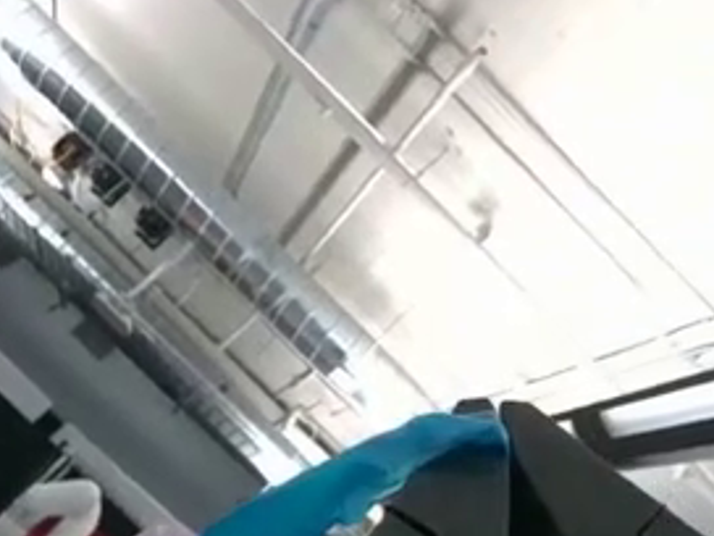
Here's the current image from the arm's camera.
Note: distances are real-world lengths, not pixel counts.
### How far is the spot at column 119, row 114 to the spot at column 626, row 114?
260 cm

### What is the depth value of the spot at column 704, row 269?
251 cm

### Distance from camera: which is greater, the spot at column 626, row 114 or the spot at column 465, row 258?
The spot at column 465, row 258

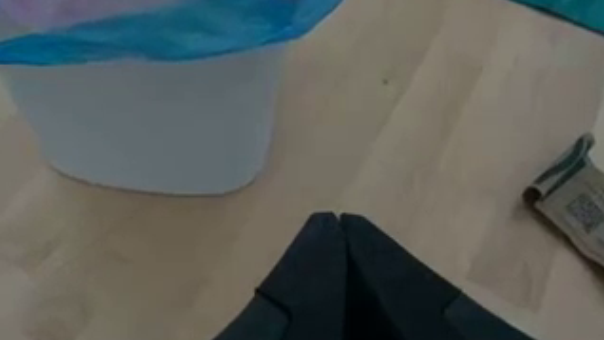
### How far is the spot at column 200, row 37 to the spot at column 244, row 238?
19 cm

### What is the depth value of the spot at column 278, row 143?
40 cm

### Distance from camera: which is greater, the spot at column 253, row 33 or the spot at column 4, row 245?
The spot at column 4, row 245

